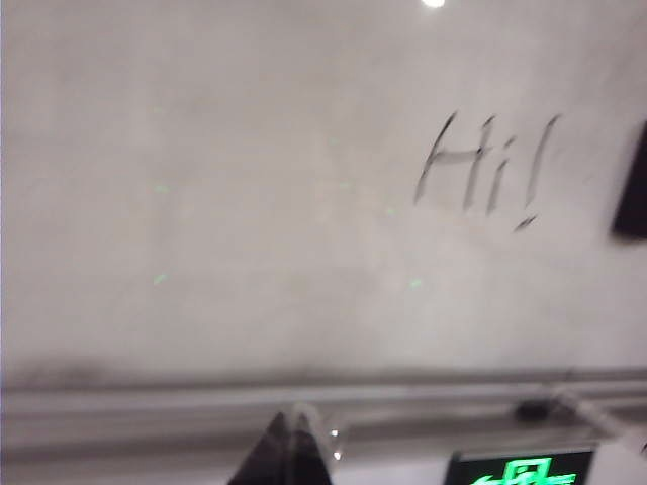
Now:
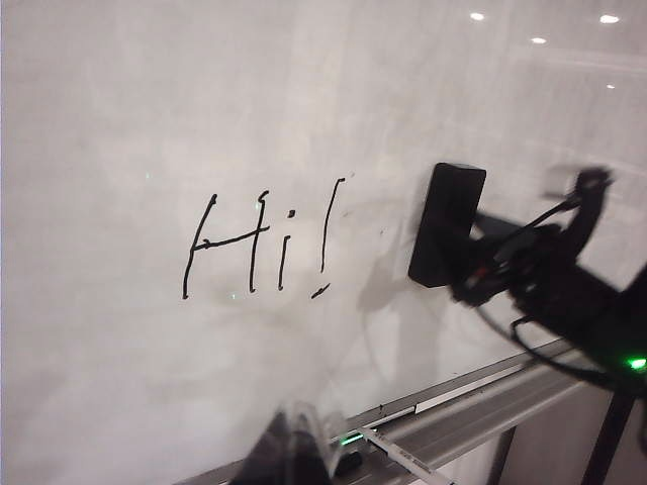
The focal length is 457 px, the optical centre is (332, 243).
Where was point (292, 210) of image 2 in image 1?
[511, 138]
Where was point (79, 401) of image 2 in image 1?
[333, 267]
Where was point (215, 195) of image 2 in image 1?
[455, 112]
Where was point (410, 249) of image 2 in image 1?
[617, 199]
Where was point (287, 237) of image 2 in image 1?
[504, 162]
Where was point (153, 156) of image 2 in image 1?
[414, 76]
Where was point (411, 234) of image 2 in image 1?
[619, 185]
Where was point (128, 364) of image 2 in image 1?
[370, 246]
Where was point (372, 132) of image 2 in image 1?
[589, 77]
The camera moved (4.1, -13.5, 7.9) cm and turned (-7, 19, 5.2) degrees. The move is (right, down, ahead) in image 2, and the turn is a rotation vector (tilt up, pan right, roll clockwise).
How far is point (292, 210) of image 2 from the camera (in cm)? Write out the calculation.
Match in image 1: (511, 138)
Lens distortion: small
With the camera's turn undone = (511, 138) rotated by (7, -19, -5.2) degrees = (342, 77)
Parallax in y = 77 - 210 = -133 px
Pixels from centre = 77 - 243 = -166 px
Depth = (focal length * move down - pixels from centre * move ahead) / parallax = (457 * (-13.5) - (-166) * 7.9) / (-133) = (-6169.5 - (-1311.4)) / (-133) = -4858.1 / (-133) = 36.5 cm
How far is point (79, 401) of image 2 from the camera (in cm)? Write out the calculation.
Match in image 1: (333, 267)
Lens distortion: small
With the camera's turn undone = (333, 267) rotated by (7, -19, -5.2) degrees = (175, 217)
Parallax in y = 217 - 401 = -184 px
Pixels from centre = 217 - 243 = -26 px
Depth = (focal length * move down - pixels from centre * move ahead) / parallax = (457 * (-13.5) - (-26) * 7.9) / (-184) = (-6169.5 - (-205.4)) / (-184) = -5964.1 / (-184) = 32.4 cm
